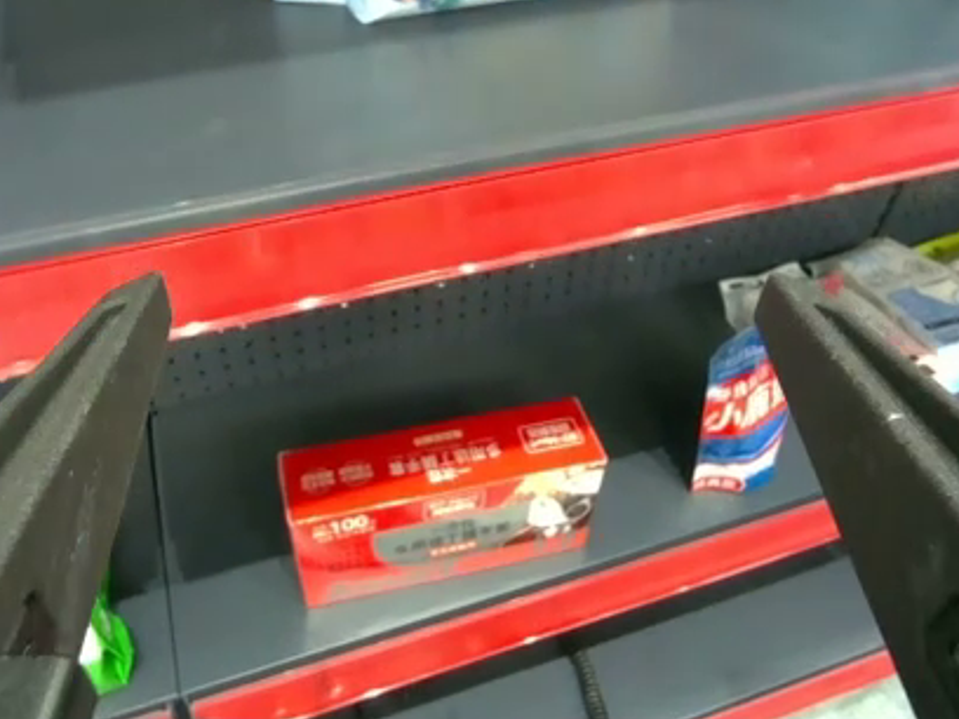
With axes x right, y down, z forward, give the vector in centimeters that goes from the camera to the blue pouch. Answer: (27.8, 6.5, 62.7)
